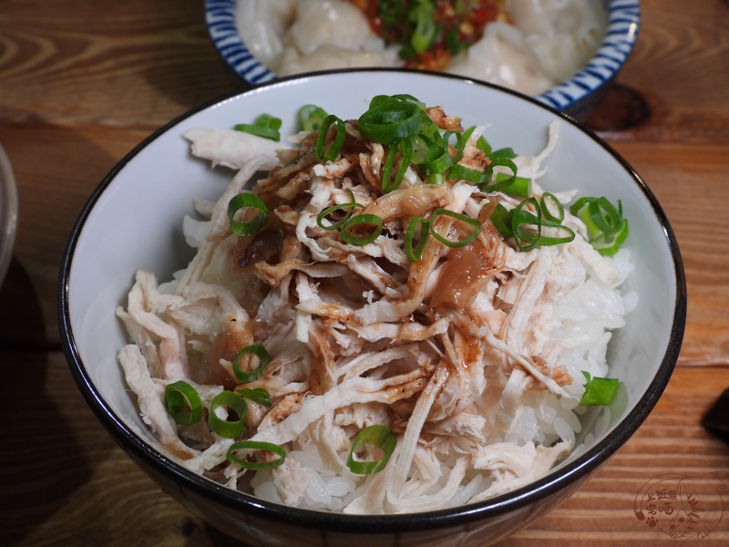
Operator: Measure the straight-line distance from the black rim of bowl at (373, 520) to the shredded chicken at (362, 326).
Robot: 4.1 cm
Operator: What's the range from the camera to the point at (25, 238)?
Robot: 28.9 cm
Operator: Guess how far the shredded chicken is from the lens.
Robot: 19.2 cm
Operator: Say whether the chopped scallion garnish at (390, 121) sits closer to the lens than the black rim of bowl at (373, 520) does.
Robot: no
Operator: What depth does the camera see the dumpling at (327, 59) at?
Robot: 32.9 cm
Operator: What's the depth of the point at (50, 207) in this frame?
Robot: 29.7 cm
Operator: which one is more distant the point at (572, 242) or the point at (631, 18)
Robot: the point at (631, 18)
